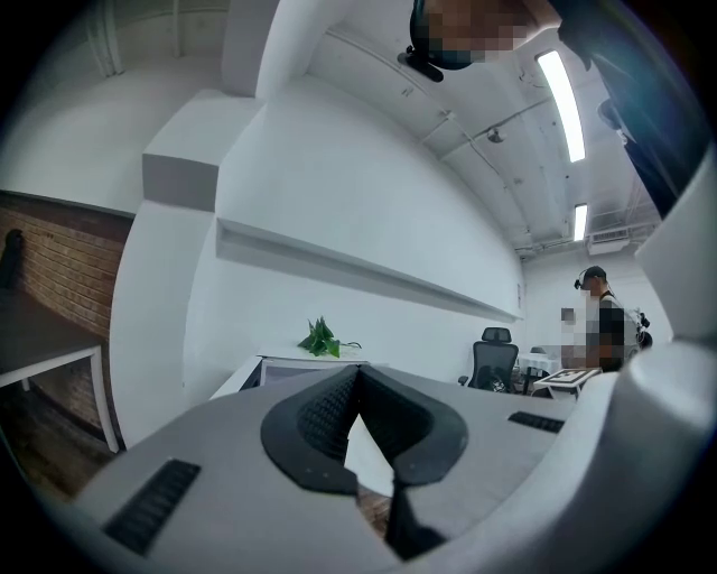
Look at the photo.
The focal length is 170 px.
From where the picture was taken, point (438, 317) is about 1.5 m away.
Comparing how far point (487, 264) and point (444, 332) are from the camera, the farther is point (487, 264).
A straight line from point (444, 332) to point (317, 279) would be 1.3 m long.
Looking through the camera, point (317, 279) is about 1.0 m away.
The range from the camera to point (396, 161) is 1.3 m.
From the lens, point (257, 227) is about 0.7 m away.
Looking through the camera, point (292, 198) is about 0.8 m away.
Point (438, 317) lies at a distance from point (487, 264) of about 1.3 m.
